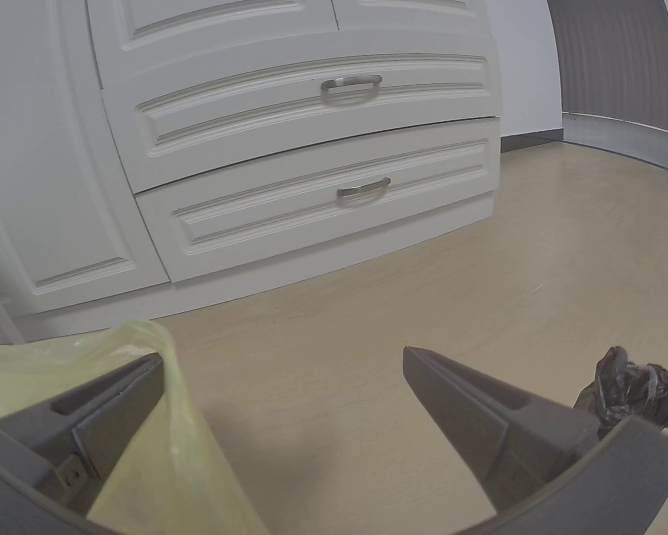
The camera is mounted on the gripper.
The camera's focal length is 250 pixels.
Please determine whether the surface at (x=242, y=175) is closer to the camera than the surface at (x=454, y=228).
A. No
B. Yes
B
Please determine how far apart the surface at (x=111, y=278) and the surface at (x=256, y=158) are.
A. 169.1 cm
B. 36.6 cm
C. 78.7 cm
B
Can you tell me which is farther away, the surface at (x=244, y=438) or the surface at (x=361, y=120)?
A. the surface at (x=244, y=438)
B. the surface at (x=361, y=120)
B
